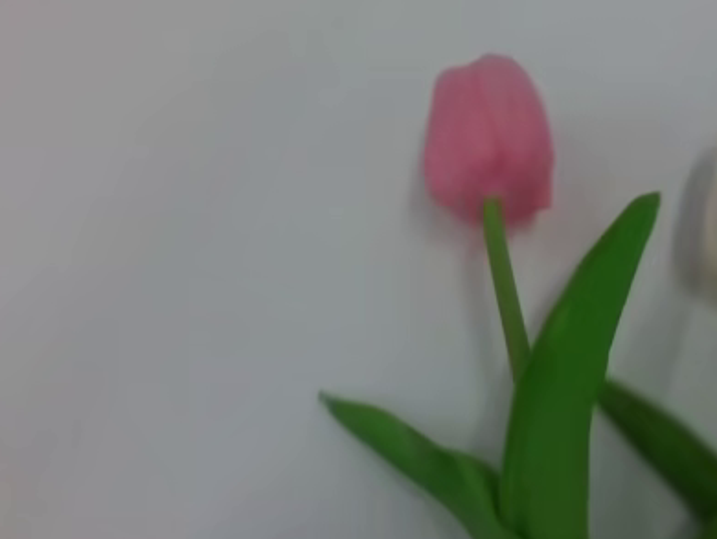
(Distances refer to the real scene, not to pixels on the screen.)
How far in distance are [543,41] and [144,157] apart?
0.14 m

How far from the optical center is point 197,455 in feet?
1.11

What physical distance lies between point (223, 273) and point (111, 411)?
57 millimetres

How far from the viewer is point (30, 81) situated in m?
0.42

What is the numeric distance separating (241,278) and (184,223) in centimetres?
3.0

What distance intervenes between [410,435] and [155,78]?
172mm

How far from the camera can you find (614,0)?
406 mm

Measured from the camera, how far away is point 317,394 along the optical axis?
0.34m

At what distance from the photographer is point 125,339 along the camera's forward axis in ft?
1.18

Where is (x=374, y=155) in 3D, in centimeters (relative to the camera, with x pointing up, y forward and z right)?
(3.9, 38.6, 0.5)

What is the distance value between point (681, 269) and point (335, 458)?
0.12 meters

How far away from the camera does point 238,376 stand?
35.0cm

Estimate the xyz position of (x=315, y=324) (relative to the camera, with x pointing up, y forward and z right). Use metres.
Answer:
(-0.017, 0.357, -0.013)

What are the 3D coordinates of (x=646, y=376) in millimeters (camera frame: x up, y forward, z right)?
(-30, 337, 82)

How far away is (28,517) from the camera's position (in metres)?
0.33

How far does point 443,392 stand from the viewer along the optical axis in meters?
0.34

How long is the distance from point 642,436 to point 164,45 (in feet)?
0.74

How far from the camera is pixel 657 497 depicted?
0.32 metres
